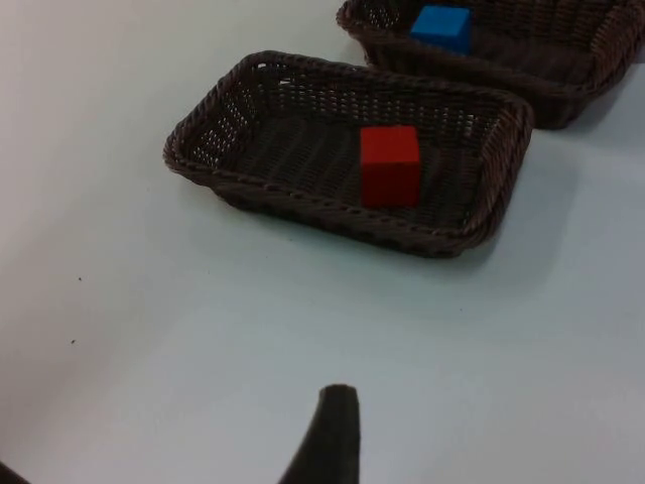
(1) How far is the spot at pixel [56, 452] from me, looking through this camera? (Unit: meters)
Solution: About 0.416 m.
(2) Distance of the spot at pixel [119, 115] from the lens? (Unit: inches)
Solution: About 26.6 in.
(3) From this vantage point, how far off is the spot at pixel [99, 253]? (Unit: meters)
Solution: About 0.538 m.
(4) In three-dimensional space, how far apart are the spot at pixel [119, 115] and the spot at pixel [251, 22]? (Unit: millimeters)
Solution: About 229 mm.
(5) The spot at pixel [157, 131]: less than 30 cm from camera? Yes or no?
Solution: No.
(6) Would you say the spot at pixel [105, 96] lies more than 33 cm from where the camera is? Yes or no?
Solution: Yes.
